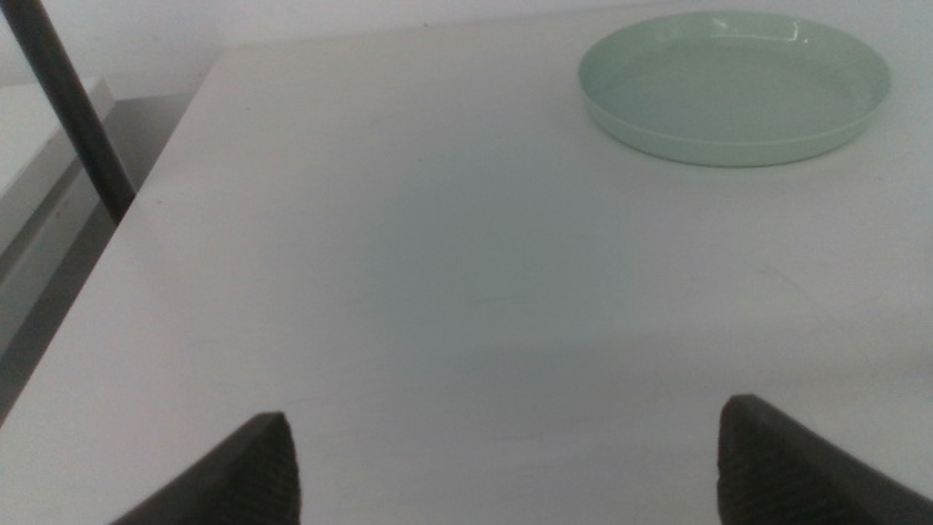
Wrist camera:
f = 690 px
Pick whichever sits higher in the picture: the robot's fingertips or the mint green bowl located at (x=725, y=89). the mint green bowl located at (x=725, y=89)
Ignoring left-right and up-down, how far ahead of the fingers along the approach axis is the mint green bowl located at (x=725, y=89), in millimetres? 362
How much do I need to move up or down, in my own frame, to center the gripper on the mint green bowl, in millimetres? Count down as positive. -16
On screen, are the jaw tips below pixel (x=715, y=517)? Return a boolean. false
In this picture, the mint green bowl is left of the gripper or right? right
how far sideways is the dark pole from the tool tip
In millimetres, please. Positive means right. -234
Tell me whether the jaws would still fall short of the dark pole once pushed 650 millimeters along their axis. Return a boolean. false
